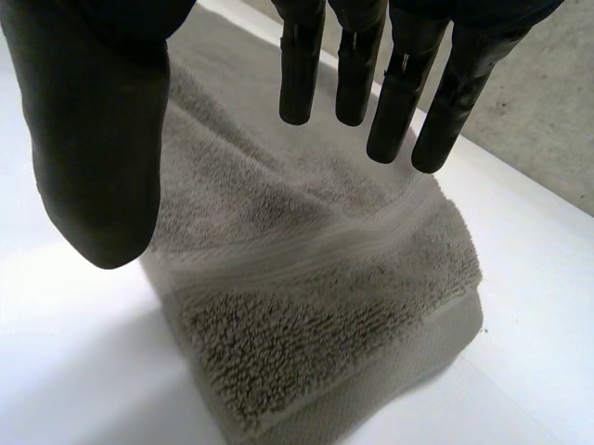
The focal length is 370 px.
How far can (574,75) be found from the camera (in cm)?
55.1

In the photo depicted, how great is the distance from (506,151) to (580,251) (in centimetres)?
22.3

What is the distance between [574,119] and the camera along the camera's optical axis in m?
0.563

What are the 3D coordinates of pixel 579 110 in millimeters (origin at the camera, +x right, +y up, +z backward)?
(440, 168, -557)

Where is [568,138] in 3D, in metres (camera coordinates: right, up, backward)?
(0.436, 0.128, -0.574)

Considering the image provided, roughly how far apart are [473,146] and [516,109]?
3.35 inches

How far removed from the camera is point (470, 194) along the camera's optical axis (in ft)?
1.657

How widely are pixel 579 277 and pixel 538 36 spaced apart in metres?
0.383

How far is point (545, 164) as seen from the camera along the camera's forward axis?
0.601m

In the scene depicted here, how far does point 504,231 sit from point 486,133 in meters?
0.258

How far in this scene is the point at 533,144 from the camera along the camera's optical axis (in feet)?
1.982

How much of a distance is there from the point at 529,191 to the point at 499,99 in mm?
168

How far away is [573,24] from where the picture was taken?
1.767ft

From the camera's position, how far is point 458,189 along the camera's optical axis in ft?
1.649

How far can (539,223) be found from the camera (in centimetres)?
50.2

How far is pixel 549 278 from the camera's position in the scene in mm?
415

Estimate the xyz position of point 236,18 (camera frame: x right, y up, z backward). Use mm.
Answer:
(-122, 429, -772)
